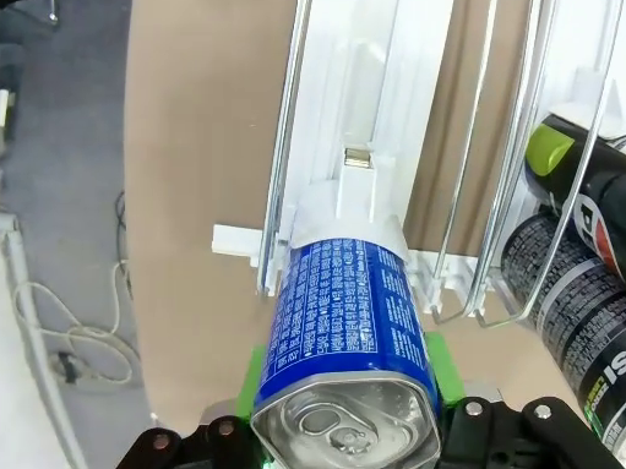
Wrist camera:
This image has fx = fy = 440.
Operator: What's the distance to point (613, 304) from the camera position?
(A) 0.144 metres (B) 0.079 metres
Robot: (A)
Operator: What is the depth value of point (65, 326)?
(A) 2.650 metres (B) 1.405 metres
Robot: (B)
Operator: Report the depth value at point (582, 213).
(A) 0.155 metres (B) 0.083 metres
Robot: (A)
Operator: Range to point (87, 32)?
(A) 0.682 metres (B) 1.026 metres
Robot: (B)
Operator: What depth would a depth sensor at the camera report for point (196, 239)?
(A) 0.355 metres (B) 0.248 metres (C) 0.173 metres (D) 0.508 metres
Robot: (B)
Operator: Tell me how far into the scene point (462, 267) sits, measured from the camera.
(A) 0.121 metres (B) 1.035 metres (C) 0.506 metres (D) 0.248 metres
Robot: (D)
